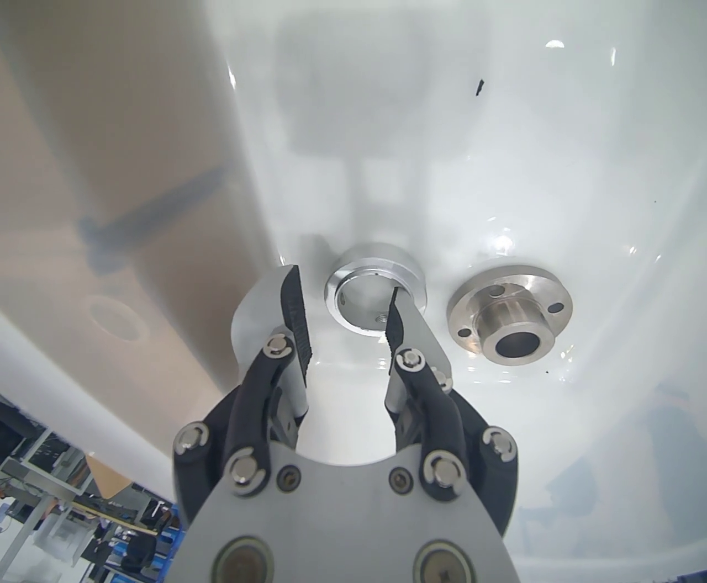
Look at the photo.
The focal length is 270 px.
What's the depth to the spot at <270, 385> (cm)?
7.7
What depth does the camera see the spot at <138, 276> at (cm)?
7.2
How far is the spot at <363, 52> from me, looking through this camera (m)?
0.080
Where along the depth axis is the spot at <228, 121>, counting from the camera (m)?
0.097
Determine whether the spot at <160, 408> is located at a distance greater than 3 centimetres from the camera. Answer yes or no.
Yes
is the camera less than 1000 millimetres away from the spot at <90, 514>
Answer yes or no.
No
